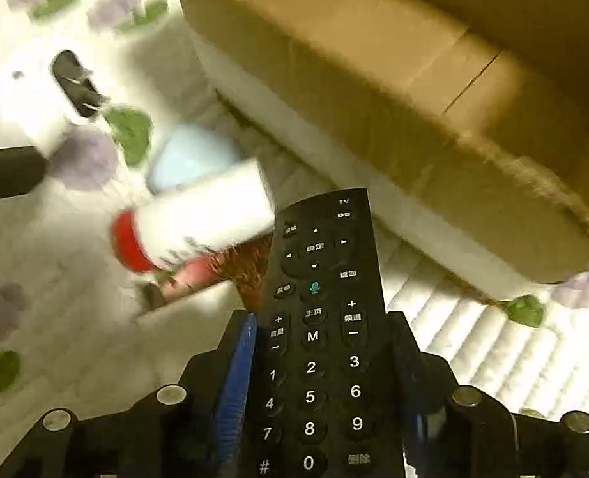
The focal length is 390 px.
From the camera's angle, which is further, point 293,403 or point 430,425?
point 293,403

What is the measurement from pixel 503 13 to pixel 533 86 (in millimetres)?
57

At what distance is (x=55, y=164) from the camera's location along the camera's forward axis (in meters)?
0.201

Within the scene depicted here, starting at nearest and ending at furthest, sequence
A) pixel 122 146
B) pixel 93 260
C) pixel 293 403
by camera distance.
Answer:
pixel 293 403 < pixel 93 260 < pixel 122 146

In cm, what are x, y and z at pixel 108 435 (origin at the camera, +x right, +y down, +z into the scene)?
(-4.1, 4.3, 7.1)

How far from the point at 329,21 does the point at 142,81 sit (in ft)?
0.461

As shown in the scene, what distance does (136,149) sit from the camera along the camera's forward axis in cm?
22.1

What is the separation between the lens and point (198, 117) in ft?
0.766

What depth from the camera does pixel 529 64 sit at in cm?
23.1

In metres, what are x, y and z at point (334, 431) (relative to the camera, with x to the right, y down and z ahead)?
(0.009, 0.045, 0.085)

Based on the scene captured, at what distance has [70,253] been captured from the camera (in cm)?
18.5

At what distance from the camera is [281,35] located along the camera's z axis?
0.124m

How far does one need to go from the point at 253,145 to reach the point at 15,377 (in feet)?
0.604

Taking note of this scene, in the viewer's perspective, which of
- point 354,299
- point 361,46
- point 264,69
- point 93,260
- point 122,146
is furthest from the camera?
point 361,46

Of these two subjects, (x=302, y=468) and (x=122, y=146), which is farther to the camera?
(x=122, y=146)

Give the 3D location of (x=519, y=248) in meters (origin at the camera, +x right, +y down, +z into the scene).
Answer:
(0.076, 0.004, 0.118)

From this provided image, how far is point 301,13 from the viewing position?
23.7cm

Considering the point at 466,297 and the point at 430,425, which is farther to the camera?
the point at 466,297

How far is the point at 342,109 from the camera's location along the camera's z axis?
0.132 m

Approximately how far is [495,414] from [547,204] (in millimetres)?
62

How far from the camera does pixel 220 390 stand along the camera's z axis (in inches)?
3.21

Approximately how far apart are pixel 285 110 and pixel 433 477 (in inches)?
5.76
